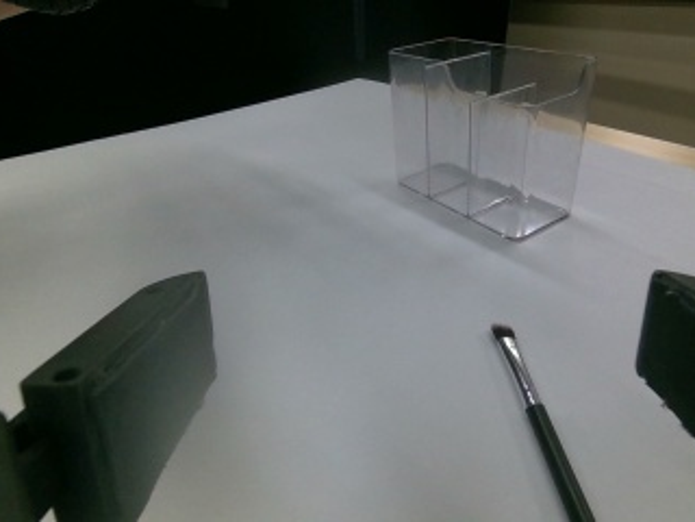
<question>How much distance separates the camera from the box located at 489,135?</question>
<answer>Roughly 10.5 inches</answer>
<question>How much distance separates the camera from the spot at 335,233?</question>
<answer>Roughly 12.7 inches</answer>
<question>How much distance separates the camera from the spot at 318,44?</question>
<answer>Roughly 39.9 inches</answer>
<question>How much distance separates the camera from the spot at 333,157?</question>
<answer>Roughly 17.3 inches</answer>
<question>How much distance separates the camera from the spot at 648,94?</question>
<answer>Roughly 51.1 inches</answer>
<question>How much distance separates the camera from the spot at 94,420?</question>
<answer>Roughly 2.3 inches</answer>
